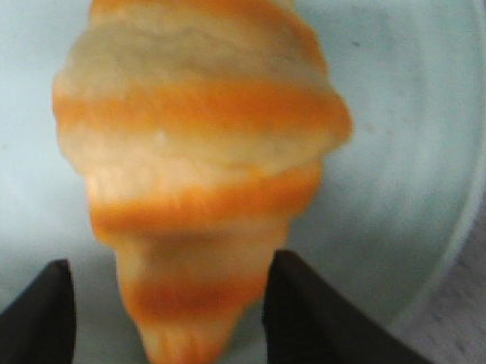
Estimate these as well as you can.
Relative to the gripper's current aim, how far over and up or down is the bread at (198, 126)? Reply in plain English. 5 millimetres to the right and 31 millimetres up in the gripper's own frame.
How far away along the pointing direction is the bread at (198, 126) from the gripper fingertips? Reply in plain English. About 22 millimetres.
